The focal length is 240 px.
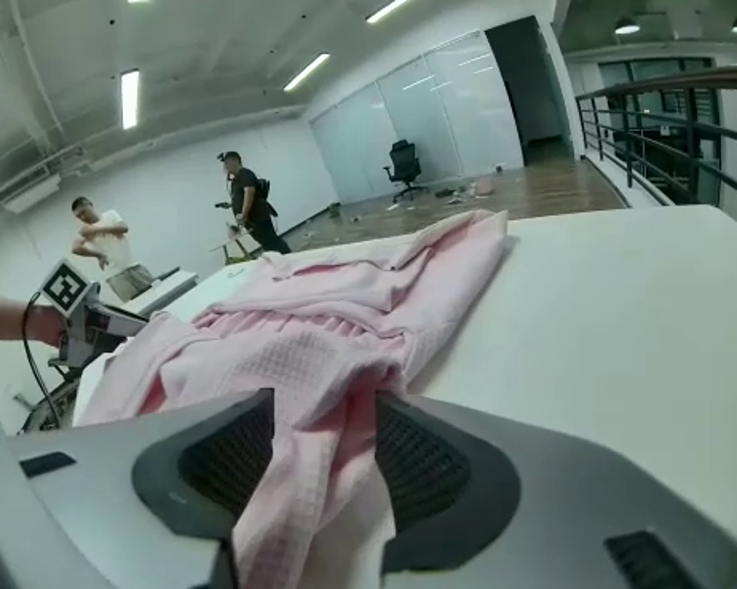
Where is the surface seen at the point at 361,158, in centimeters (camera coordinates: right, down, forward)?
(-7.6, -320.2, 523.7)

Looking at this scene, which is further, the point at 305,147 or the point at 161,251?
the point at 305,147

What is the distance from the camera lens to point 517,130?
3430 mm

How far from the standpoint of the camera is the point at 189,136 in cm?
327.4

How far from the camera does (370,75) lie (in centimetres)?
392.4

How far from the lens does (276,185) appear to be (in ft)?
15.99

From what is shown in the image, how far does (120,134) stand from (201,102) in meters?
1.61

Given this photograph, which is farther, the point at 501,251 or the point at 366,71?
the point at 366,71

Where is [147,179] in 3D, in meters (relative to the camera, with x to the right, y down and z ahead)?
(-3.879, -2.062, 2.892)

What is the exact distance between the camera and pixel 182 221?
347.7 centimetres

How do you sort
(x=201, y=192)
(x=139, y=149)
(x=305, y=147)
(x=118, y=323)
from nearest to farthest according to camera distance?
(x=118, y=323) → (x=139, y=149) → (x=201, y=192) → (x=305, y=147)

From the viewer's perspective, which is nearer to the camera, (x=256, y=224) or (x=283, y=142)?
(x=256, y=224)

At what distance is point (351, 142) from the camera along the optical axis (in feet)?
16.75

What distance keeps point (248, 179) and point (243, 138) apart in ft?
10.15

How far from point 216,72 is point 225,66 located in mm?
227

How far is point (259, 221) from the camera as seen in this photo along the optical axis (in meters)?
2.59

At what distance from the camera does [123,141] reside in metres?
2.20

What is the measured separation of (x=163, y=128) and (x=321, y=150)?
3.85m

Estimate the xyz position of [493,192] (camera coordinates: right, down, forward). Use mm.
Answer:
(1727, -1327, 3012)

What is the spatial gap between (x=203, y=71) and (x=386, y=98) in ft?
11.89

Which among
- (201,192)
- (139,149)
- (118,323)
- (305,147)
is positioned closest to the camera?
(118,323)

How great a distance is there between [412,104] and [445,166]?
4.589 ft

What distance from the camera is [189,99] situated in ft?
9.04
